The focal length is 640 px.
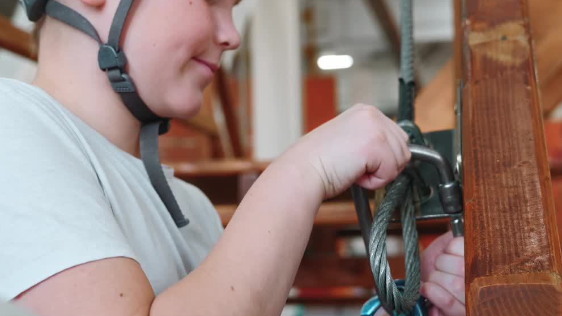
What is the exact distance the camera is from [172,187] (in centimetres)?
123

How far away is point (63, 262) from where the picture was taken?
691 mm

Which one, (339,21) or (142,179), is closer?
(142,179)

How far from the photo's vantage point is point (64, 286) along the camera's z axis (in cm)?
69

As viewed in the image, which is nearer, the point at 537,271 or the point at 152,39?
the point at 537,271

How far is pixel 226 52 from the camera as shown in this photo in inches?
152

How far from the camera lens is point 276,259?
75 centimetres

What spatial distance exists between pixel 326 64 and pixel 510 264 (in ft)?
50.8

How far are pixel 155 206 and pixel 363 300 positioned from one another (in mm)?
2102

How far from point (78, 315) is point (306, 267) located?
71.7 inches

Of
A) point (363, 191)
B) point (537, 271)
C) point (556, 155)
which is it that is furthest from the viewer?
point (556, 155)

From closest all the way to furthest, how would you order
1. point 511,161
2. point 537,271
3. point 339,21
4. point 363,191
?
point 537,271 → point 511,161 → point 363,191 → point 339,21

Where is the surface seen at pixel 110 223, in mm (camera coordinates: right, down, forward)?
(-202, 78, 767)

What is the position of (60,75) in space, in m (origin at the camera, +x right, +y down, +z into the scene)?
(-0.34, -0.13, 1.00)

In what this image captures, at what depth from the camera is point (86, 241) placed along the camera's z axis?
713mm

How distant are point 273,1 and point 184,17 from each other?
9.53 ft

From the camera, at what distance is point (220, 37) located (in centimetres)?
102

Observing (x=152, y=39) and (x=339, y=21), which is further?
(x=339, y=21)

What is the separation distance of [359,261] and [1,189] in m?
1.83

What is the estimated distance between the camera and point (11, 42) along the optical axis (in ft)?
8.34

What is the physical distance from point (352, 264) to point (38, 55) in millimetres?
1589

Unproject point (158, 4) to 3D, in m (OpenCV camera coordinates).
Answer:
(-0.18, -0.22, 0.94)

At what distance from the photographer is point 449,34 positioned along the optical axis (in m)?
12.1
